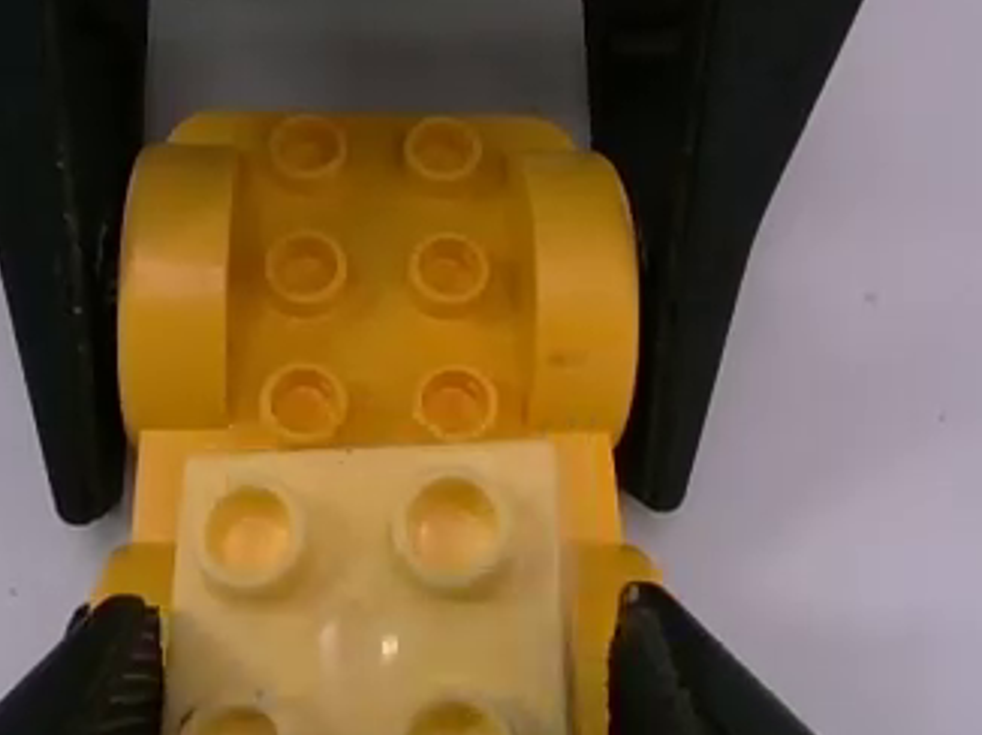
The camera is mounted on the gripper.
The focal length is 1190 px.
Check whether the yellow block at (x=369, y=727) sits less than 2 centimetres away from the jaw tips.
Yes.
